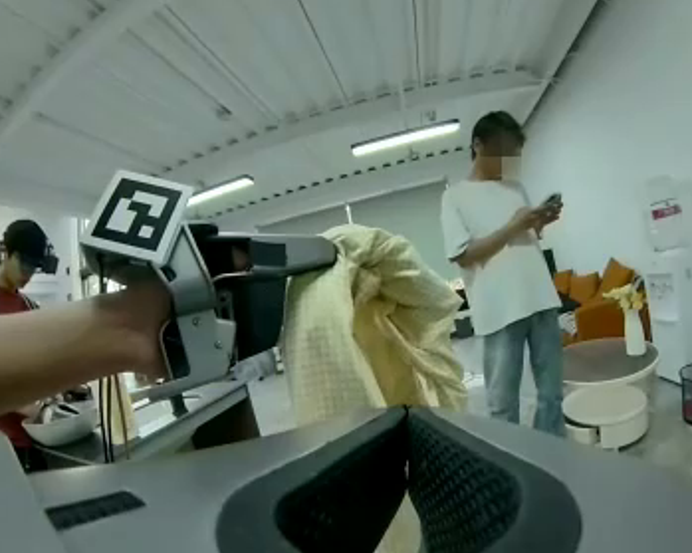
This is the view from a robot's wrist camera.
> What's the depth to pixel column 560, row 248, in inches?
114.7 inches
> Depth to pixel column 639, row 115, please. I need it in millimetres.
1256 millimetres
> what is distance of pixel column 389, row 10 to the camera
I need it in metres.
1.626 metres
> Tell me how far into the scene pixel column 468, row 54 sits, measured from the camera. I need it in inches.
81.6 inches
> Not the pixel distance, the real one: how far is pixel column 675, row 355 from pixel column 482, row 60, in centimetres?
280.9 centimetres
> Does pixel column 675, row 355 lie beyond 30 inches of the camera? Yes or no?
yes
